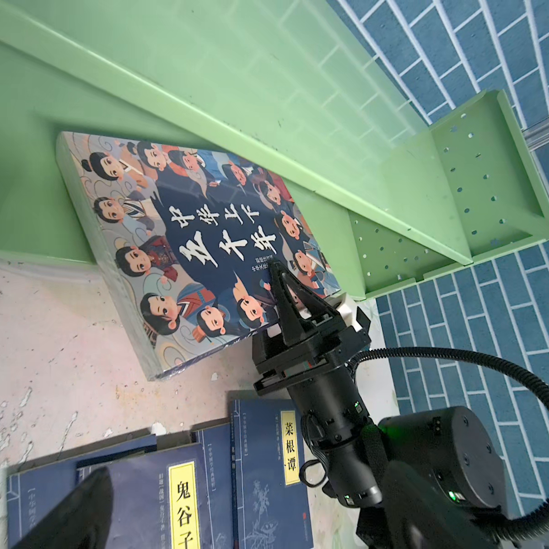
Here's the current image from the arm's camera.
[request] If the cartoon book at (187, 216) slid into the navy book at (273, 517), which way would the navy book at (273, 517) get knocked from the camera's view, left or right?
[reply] right
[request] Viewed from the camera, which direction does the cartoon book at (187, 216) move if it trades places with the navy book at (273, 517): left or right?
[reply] right
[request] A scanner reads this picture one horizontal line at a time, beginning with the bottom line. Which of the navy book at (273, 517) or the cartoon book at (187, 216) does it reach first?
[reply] the navy book
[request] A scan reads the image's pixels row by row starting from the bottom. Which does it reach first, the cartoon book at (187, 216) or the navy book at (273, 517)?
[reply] the navy book
